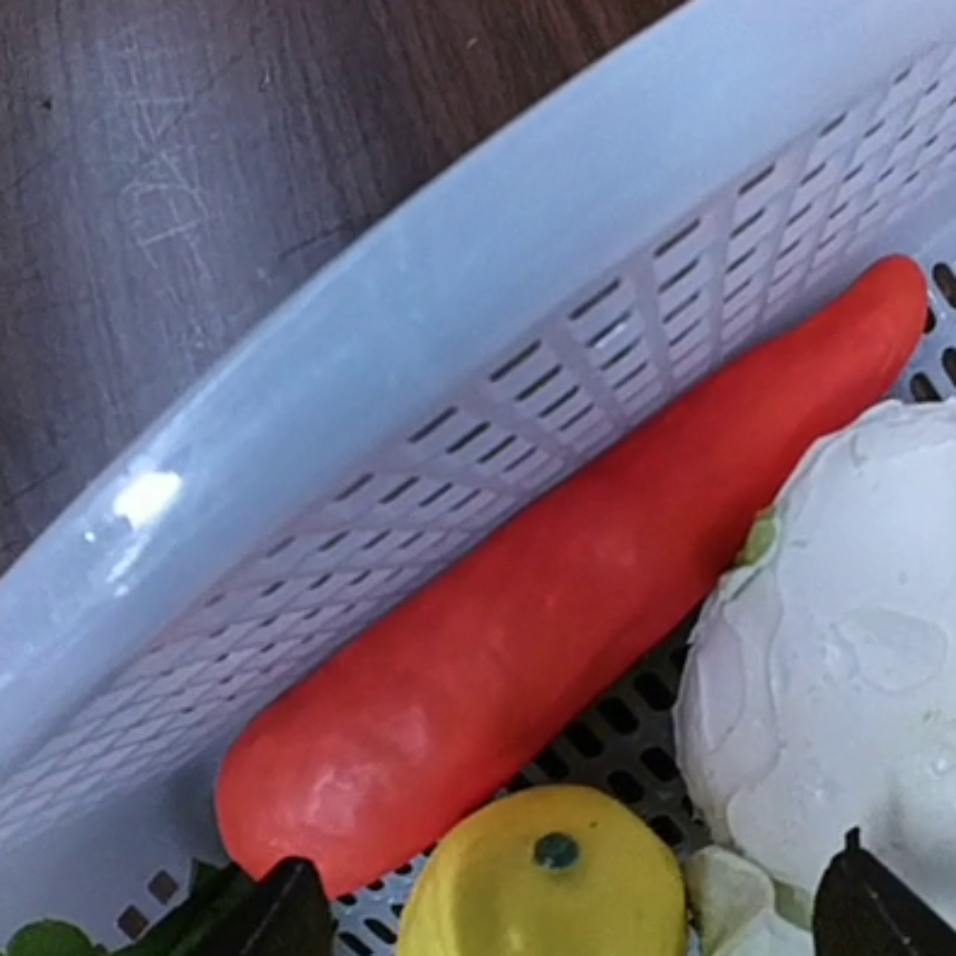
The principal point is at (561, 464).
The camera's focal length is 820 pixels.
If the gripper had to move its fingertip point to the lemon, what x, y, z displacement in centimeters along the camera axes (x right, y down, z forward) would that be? (-0.5, 1.6, 2.0)
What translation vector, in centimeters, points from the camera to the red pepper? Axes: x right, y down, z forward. (-2.1, 4.0, 13.6)
